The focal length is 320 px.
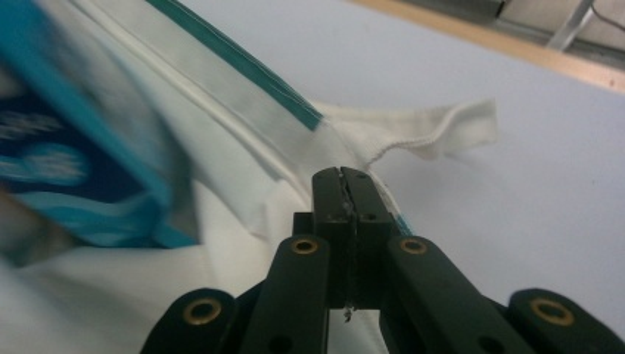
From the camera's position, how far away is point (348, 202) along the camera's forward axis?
89mm

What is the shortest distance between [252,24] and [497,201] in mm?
277

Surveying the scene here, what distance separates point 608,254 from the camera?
0.553 feet

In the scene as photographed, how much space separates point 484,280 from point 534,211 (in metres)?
0.056

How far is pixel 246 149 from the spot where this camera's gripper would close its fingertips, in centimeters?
5.9

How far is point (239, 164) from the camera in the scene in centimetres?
14.9

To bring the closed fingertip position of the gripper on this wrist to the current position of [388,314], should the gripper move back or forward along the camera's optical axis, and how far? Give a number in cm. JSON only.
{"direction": "back", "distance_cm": 3.8}

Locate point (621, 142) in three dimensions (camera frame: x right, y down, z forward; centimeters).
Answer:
(20.3, -2.2, 20.9)

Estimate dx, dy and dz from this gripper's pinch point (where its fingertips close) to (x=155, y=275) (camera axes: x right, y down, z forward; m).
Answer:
(-0.071, 0.032, 0.014)

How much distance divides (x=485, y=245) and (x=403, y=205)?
0.162 ft

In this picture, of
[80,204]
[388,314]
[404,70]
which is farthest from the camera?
[404,70]

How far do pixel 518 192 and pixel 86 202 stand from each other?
0.222 metres

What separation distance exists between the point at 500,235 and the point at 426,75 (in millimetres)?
141

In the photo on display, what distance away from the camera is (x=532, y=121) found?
226 millimetres

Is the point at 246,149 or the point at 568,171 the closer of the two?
the point at 246,149

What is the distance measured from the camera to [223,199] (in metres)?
0.150

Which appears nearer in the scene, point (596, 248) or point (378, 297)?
point (378, 297)

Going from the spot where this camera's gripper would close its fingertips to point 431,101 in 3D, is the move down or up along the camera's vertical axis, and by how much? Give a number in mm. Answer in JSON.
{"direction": "up", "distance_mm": 64}

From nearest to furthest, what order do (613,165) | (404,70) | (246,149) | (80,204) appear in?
1. (80,204)
2. (246,149)
3. (613,165)
4. (404,70)

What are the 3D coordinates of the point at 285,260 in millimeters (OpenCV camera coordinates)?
(-6, 18, 67)

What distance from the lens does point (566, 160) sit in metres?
0.205

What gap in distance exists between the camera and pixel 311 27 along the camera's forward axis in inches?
12.36

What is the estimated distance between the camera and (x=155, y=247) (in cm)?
13.3

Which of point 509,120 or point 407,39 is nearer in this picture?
point 509,120

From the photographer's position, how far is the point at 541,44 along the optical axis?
50.44 inches

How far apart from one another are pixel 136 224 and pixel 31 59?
70 millimetres

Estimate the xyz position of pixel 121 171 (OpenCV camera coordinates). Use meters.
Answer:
(-0.064, -0.002, 0.107)
